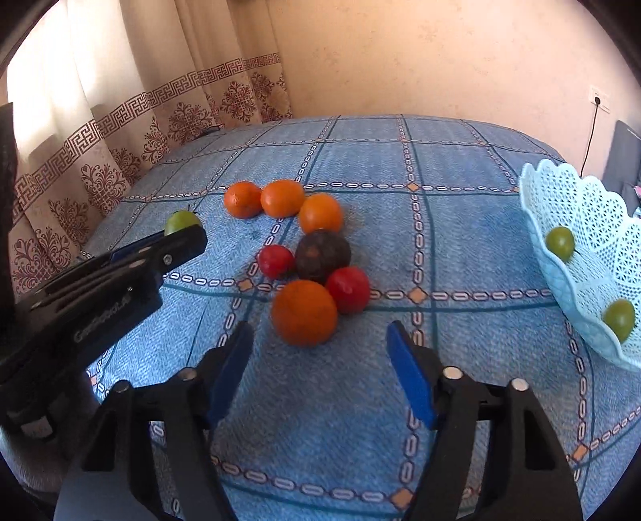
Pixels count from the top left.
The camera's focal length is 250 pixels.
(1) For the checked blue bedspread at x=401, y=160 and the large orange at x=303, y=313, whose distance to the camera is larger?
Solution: the checked blue bedspread
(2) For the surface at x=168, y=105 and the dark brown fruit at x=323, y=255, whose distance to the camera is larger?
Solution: the surface at x=168, y=105
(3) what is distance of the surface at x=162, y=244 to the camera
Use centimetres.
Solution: 10.6 cm
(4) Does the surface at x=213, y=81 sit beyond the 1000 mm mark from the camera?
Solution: no
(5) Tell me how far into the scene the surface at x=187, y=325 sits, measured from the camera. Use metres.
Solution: 0.166 m
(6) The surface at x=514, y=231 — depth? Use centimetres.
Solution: 16.6 cm
